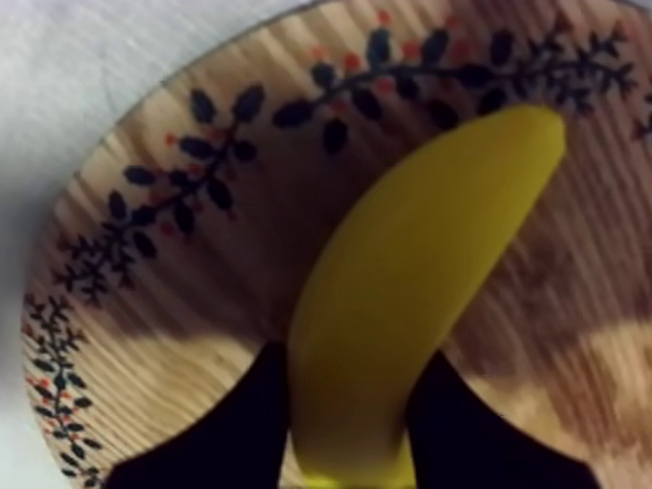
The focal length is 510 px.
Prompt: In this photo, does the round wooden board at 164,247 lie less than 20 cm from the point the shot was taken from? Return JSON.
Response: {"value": true}

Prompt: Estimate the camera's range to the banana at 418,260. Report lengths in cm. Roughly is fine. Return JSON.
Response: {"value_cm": 8}

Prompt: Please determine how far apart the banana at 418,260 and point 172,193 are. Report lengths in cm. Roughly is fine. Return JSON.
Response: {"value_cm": 6}

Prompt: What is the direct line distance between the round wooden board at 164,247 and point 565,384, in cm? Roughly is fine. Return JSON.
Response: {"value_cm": 12}

